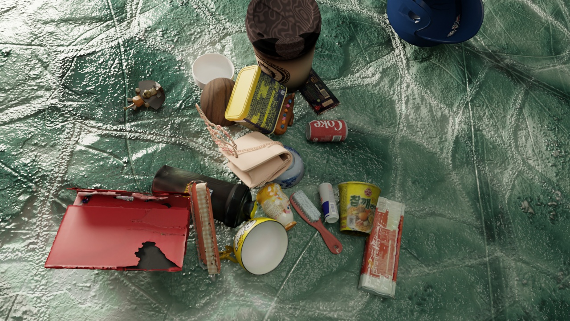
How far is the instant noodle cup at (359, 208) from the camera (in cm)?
92.7
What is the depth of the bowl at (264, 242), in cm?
85.2
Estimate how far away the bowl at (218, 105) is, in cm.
98.7
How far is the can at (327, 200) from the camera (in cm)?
93.9
